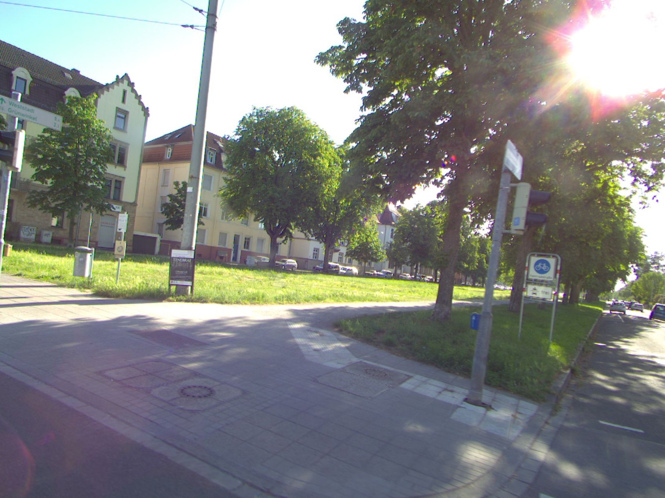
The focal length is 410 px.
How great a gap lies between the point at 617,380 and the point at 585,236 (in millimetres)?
20569

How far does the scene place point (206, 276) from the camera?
66.9ft

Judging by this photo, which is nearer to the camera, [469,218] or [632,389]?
[632,389]

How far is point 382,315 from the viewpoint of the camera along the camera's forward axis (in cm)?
1162

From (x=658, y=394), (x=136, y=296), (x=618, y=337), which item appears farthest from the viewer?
(x=618, y=337)

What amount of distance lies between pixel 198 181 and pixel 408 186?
17.0 ft

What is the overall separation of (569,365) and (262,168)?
3423cm

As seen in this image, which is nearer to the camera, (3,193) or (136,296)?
(136,296)

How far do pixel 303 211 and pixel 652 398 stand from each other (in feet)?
108

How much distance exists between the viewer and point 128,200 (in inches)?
1662

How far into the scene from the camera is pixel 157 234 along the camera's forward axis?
51.6 meters

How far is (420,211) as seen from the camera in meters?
76.5

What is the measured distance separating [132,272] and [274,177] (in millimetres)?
27486

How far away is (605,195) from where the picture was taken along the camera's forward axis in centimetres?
2292

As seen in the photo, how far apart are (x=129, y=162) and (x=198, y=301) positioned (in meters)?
38.1

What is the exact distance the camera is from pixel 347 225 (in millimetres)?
43947

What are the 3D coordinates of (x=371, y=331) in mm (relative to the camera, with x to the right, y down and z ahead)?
(816, 1676, 8673)

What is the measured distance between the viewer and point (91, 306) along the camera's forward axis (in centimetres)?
800

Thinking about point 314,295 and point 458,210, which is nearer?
point 458,210

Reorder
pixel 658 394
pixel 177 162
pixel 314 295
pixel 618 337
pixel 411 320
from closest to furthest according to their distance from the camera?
pixel 658 394 < pixel 411 320 < pixel 314 295 < pixel 618 337 < pixel 177 162

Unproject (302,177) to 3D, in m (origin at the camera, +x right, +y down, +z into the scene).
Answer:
(-2.76, -6.31, 37.55)

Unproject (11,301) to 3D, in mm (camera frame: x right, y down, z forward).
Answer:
(-6166, 964, 7526)

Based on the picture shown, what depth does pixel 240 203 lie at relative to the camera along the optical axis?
3947cm
